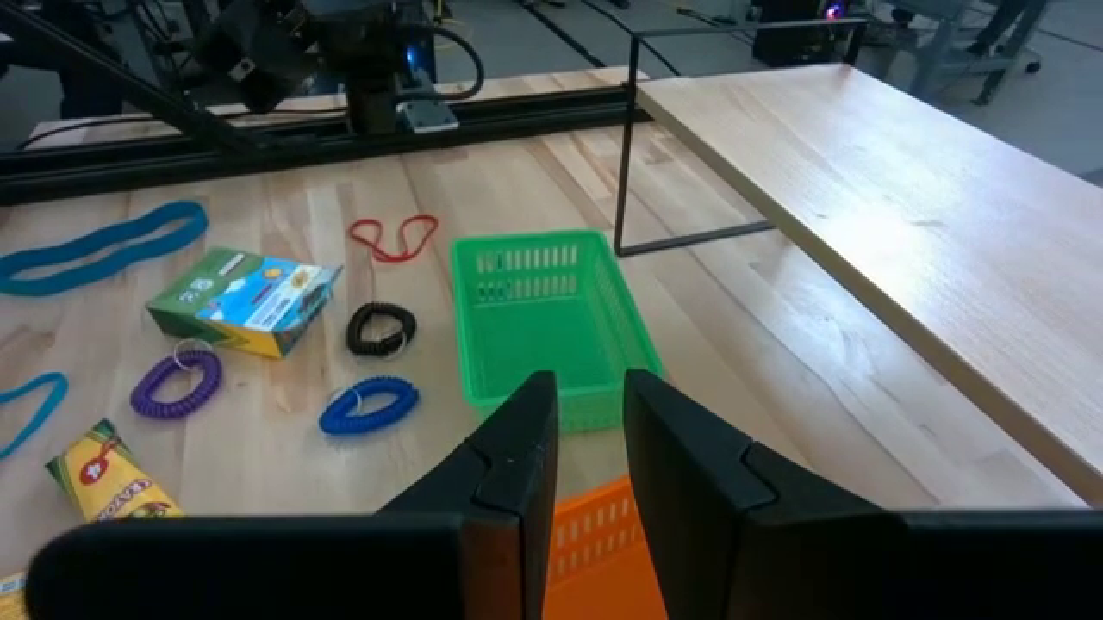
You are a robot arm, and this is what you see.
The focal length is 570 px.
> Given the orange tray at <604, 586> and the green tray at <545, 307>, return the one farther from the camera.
green tray
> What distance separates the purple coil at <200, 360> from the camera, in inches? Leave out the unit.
14.8
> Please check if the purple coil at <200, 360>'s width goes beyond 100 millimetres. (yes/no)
No
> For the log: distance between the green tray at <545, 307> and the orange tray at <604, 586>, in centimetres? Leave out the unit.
21.1
